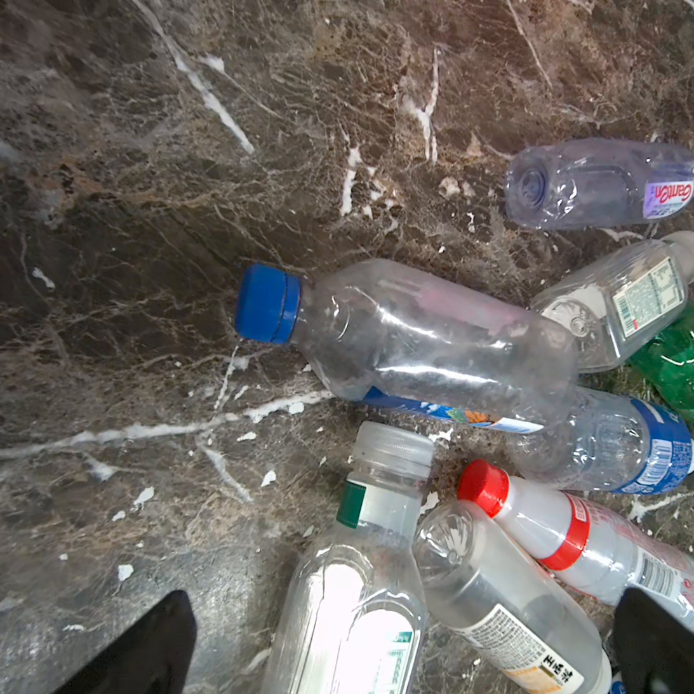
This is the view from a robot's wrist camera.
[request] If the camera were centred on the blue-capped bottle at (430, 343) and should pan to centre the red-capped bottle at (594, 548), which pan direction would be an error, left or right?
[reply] left
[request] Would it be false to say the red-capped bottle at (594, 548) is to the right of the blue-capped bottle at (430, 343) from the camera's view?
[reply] no
